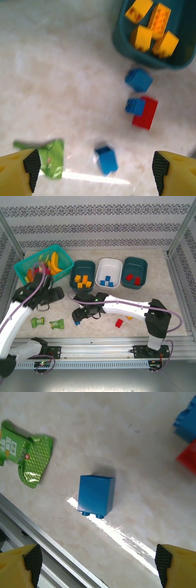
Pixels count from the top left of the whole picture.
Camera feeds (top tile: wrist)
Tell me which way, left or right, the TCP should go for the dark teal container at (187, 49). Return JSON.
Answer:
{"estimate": "right"}
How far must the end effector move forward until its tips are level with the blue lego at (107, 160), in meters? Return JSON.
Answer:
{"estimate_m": 0.144}
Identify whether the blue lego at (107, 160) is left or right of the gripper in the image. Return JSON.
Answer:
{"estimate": "right"}
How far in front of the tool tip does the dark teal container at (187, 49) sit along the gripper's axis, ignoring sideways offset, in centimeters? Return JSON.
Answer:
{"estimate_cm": 26.3}
